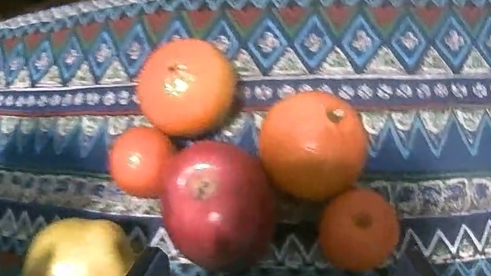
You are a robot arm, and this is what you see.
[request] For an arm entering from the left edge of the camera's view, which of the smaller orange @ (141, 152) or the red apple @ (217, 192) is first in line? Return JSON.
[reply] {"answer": "the smaller orange"}
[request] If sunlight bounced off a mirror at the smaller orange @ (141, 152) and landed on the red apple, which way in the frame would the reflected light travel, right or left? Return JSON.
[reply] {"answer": "right"}
